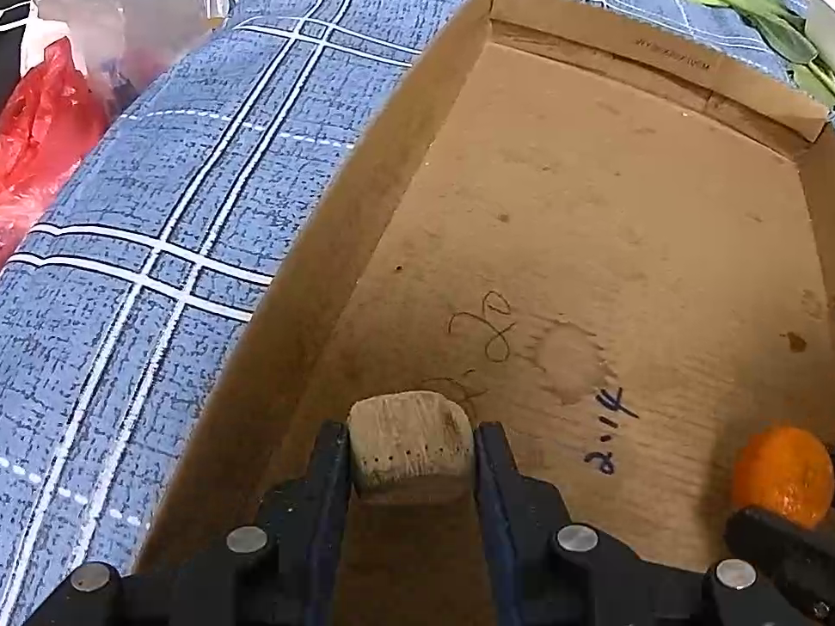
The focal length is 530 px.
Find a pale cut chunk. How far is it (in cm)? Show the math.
Position in the image: (411, 447)
Edges: (350, 450), (474, 446)
Size in pixels = √((474 - 350)² + (450 - 446)²) = 124 px
Physical size ≈ 2.6 cm
Distance = focal length · physical size / size in pixels = 530 · 2.6 / 124 = 11.1 cm
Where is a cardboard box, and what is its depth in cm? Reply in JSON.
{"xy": [278, 314], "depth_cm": 12.8}
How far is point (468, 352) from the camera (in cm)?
15.8
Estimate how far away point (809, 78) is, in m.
0.31
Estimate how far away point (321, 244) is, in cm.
14.4
